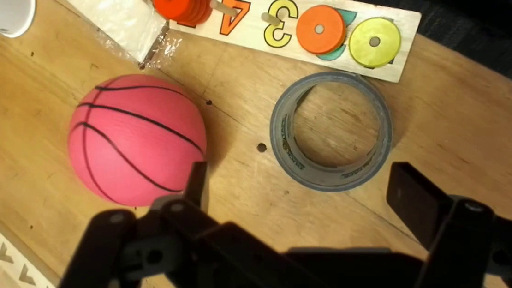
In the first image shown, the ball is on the left.
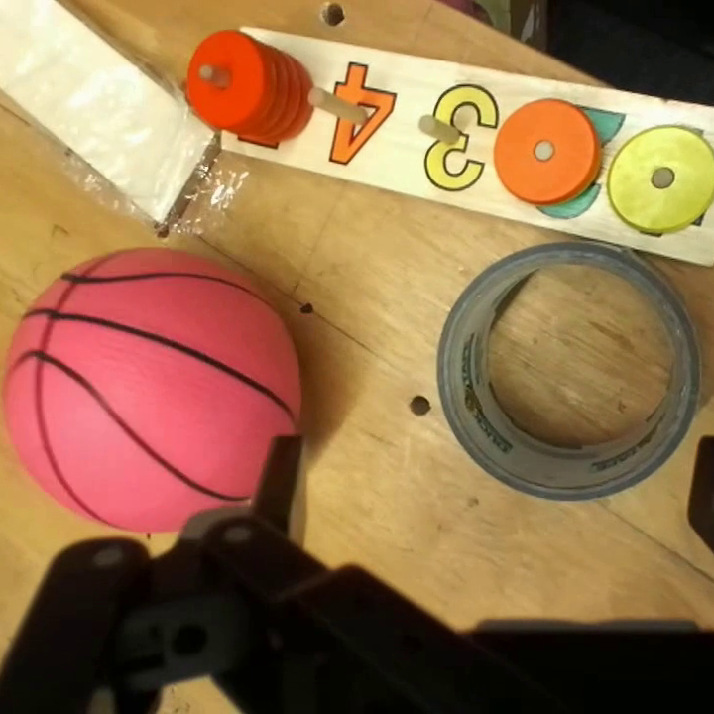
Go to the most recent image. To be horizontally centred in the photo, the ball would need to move right.
